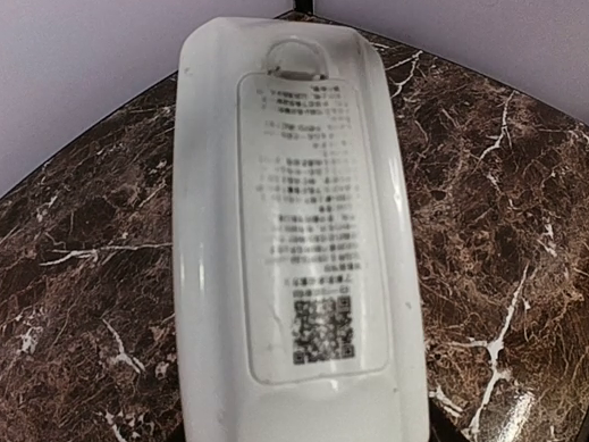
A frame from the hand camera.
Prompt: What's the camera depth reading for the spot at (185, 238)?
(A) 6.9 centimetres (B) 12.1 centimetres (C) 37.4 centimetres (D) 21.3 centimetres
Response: A

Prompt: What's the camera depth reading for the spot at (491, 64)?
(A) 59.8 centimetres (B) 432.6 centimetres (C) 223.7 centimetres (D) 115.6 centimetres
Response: A

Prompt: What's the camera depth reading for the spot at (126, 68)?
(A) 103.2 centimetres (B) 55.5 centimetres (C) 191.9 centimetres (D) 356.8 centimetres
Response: B

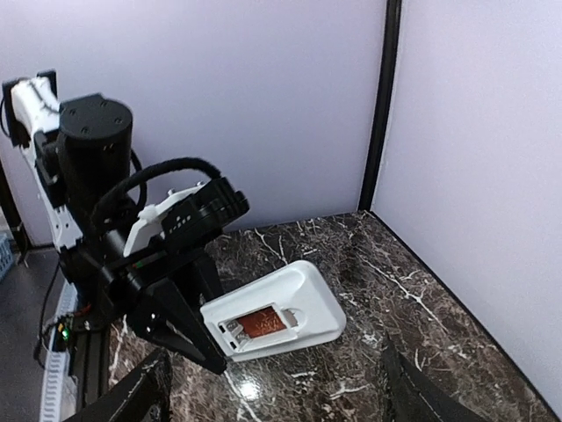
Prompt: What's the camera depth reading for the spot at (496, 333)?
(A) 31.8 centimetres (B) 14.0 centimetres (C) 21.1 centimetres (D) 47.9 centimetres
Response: D

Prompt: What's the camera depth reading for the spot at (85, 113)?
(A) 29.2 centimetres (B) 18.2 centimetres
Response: B

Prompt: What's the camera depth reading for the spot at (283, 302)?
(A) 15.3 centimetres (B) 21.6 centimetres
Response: A

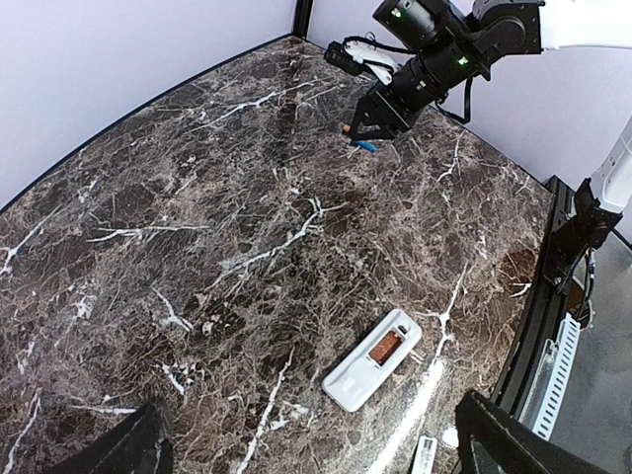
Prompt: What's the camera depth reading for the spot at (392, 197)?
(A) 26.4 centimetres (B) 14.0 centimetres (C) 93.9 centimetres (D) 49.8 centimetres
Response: D

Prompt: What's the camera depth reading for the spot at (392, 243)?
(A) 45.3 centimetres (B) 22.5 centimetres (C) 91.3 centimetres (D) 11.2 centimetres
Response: A

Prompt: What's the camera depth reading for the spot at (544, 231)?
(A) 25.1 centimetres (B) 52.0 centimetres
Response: B

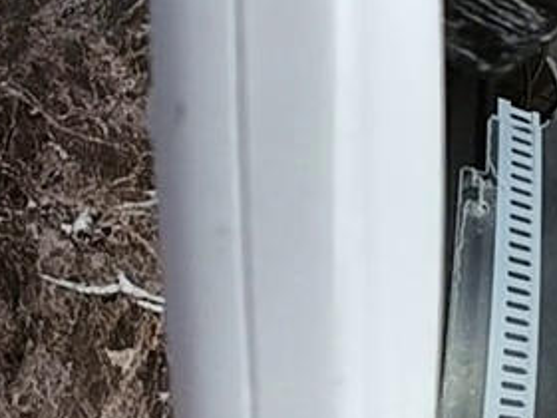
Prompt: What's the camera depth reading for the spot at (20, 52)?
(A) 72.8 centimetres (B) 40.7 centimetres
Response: B

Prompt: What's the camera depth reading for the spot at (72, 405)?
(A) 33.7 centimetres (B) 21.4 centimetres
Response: A

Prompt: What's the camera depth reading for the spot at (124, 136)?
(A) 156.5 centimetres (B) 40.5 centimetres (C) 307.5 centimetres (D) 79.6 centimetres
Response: B

